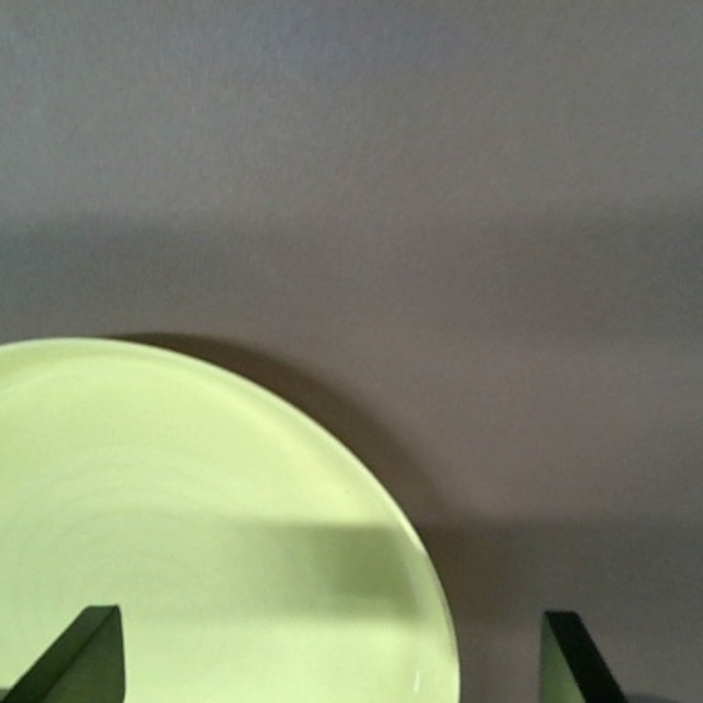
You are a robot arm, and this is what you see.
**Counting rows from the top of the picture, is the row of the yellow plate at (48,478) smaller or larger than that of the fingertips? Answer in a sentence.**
The row number is smaller for the yellow plate at (48,478).

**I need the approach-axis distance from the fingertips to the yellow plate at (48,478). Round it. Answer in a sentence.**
The gripper's remaining advance to be level with the yellow plate at (48,478) is 4 centimetres.

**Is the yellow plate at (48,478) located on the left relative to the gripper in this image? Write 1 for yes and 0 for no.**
1

